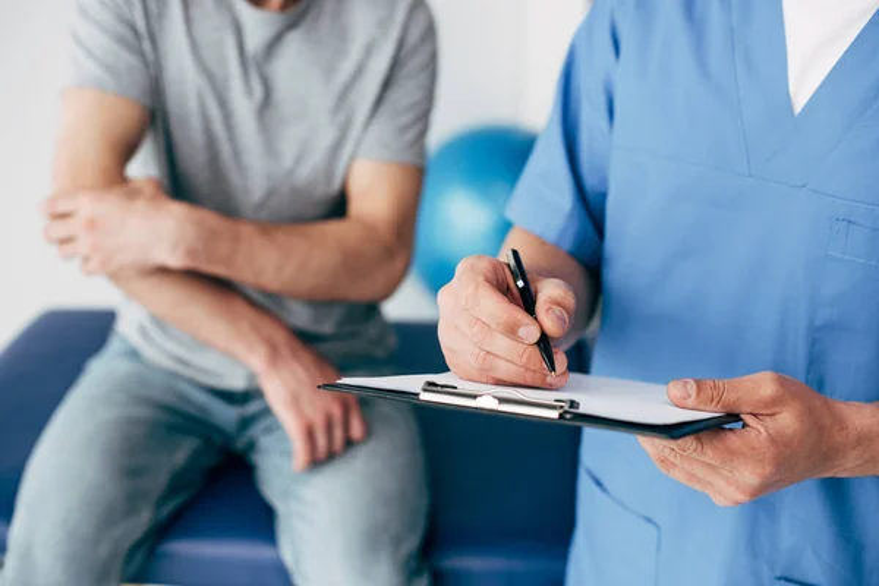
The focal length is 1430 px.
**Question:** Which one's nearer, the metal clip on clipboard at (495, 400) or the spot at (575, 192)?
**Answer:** It's the metal clip on clipboard at (495, 400).

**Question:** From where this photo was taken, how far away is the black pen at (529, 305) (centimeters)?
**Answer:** Its depth is about 102.6 cm.

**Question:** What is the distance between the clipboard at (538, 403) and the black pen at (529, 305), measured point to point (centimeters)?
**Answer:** Close to 13.7 cm.

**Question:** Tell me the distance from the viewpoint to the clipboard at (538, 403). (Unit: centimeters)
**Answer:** Approximately 90.3 cm.

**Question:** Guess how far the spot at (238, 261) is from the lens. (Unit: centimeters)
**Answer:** Approximately 139.1 cm.

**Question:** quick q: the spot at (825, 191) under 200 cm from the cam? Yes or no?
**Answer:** Yes.

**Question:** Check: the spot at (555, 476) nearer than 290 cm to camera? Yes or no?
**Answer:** Yes.

